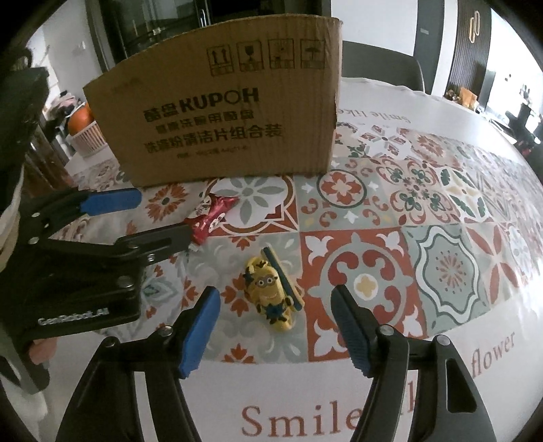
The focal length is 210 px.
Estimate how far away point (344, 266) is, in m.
0.15
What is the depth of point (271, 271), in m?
0.12
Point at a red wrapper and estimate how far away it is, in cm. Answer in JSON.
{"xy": [210, 212], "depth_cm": 16.6}
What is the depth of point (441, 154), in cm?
22.7
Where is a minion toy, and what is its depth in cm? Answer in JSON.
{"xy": [274, 296], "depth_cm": 11.8}
